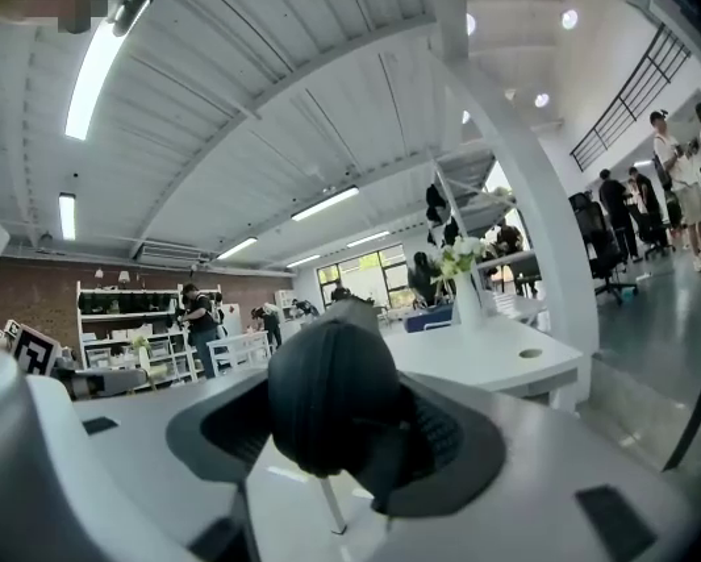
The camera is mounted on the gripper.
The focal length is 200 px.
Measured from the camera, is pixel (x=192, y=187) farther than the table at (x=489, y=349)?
Yes

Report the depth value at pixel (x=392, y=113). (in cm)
Maybe 196.1 centimetres.

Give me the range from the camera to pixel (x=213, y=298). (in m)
Maybe 4.220 metres.

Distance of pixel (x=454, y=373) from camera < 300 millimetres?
No

